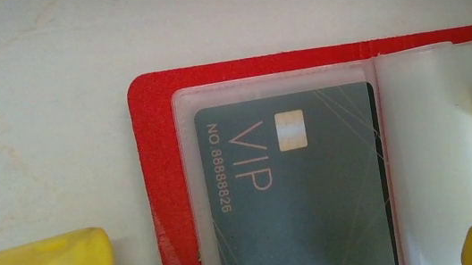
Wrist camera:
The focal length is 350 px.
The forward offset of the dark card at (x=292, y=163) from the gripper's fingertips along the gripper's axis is 1.7 centimetres.
